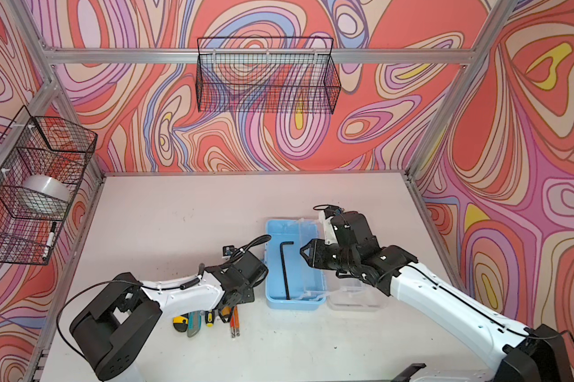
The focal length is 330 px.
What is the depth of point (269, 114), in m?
1.11
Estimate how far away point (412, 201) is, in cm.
116.4
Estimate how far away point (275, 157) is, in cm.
123.9
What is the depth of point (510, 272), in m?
0.82
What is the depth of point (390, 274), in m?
0.56
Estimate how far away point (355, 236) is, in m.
0.62
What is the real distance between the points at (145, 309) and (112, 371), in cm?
10.1
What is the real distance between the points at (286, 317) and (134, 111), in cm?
80.1
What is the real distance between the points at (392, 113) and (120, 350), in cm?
107.1
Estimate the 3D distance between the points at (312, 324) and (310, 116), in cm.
66.7
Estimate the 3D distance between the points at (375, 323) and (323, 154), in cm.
62.0
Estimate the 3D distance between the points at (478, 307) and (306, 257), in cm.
36.4
